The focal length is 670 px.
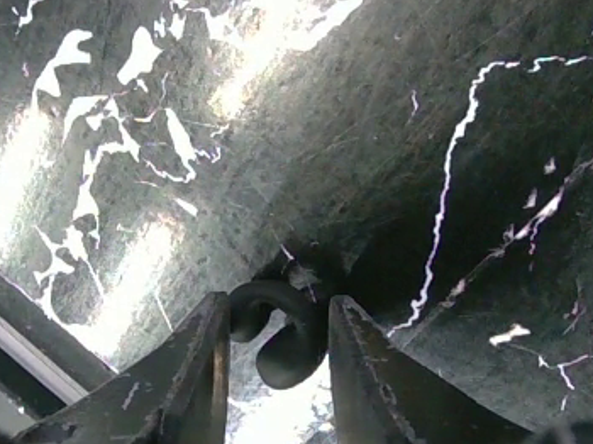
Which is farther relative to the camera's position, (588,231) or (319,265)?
(319,265)

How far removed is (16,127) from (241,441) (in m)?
0.10

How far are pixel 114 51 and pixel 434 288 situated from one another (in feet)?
0.29

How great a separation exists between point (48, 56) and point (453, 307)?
0.362 ft

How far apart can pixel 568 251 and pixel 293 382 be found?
0.225 ft

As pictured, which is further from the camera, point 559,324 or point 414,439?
point 559,324

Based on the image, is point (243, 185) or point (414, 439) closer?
point (414, 439)

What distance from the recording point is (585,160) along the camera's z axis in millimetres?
119

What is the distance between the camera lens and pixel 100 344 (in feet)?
0.62

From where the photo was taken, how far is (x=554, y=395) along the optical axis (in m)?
0.14

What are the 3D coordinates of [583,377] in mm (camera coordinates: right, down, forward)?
(58, 32, 135)

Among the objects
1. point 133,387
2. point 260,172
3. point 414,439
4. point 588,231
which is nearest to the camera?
point 414,439

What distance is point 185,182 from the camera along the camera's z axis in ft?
0.51

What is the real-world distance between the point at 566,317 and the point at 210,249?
0.08 meters

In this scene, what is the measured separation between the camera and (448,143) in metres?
0.13

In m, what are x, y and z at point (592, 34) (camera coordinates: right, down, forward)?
(0.049, -0.031, 0.111)

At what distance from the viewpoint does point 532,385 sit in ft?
0.46

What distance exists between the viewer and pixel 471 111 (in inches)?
4.86

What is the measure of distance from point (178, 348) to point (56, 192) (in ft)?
0.28

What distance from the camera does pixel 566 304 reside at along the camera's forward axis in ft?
0.43

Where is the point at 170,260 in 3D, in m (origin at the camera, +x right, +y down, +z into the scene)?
(-0.032, 0.010, 0.167)

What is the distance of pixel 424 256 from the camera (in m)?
0.14

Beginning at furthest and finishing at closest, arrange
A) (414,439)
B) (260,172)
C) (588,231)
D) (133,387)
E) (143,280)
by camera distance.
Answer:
(143,280), (260,172), (588,231), (133,387), (414,439)
